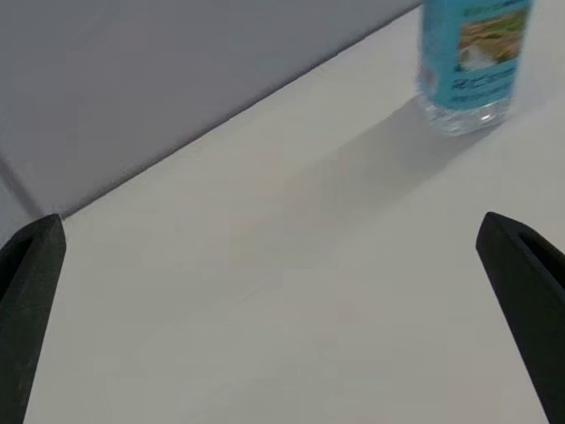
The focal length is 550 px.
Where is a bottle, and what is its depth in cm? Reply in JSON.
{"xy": [476, 52], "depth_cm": 32.7}
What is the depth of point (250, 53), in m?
0.416
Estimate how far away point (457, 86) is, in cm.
34.8
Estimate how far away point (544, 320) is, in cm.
9.5
